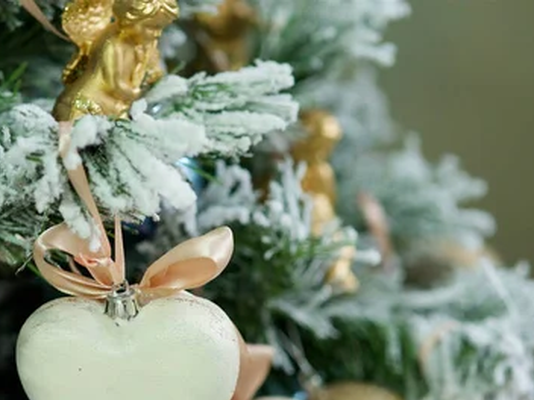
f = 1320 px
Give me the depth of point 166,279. 0.474 m.
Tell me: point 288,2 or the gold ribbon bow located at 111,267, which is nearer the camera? Going with the gold ribbon bow located at 111,267.
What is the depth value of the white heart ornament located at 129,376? Somewhere near 0.455 m.
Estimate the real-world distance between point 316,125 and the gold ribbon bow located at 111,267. Close to 0.212 m.
